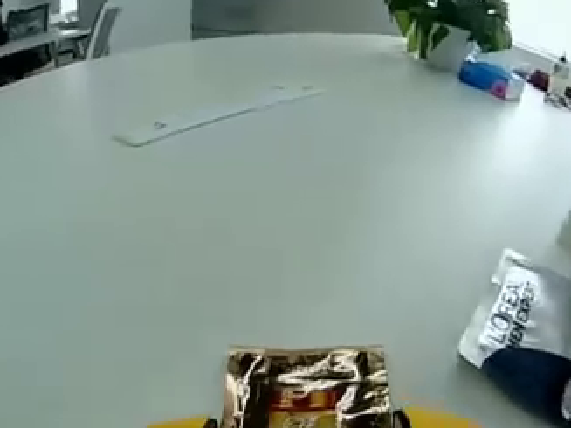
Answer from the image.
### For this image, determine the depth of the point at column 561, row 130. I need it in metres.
0.588 m.

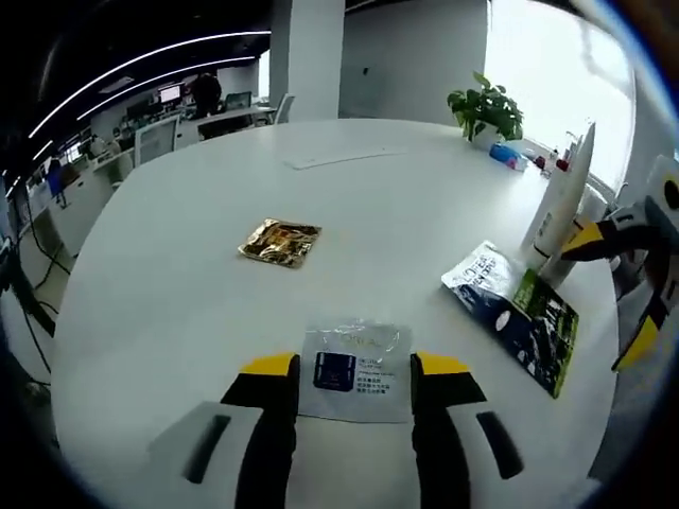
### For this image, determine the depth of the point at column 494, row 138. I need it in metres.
0.692 m.

